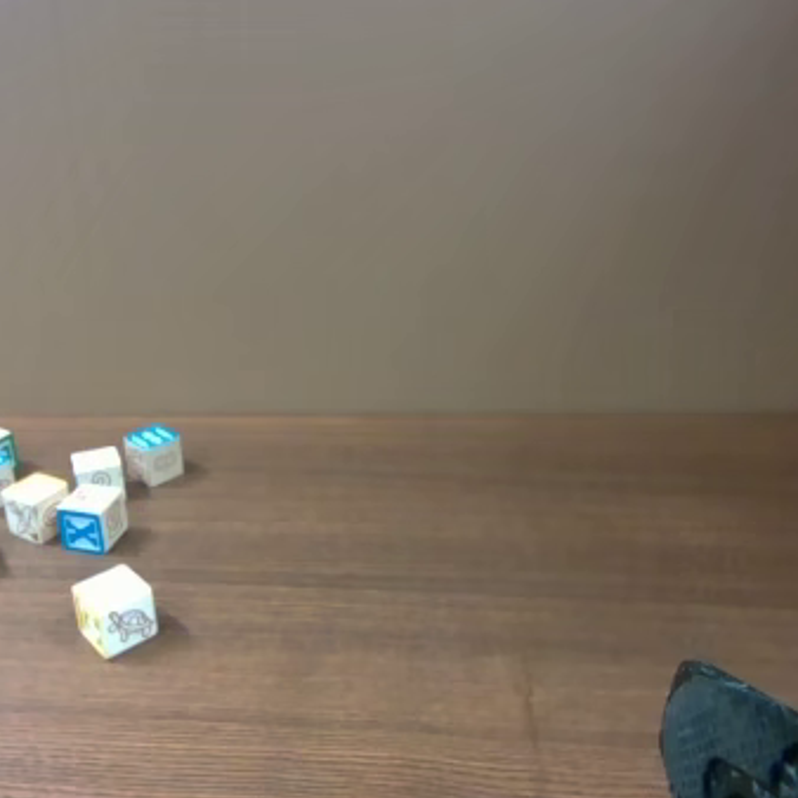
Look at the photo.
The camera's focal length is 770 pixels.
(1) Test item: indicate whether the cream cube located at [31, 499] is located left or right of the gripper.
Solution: left
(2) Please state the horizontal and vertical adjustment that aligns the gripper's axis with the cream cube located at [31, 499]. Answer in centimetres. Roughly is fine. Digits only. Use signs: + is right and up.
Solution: -16, -17
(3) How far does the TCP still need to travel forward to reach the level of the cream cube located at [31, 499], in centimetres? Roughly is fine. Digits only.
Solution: 33
